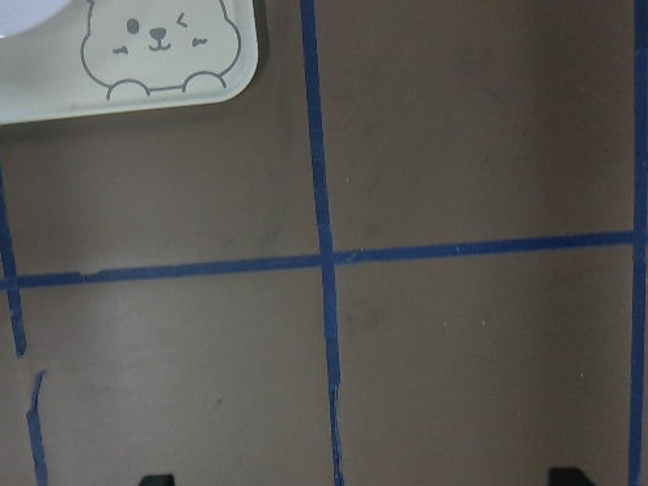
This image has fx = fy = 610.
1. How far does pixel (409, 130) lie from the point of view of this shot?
47.8 centimeters
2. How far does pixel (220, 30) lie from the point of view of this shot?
46.6 centimeters
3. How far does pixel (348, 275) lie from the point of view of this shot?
49.1 centimeters
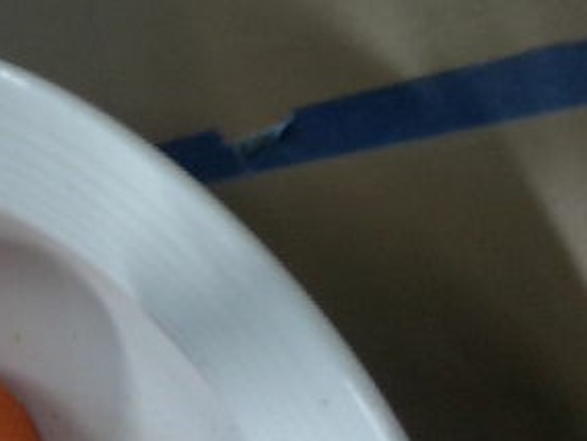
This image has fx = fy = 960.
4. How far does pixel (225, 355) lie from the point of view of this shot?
14.8 centimeters
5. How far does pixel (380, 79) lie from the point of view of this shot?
15.2 centimeters
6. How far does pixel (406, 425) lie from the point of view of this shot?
17.1 centimeters
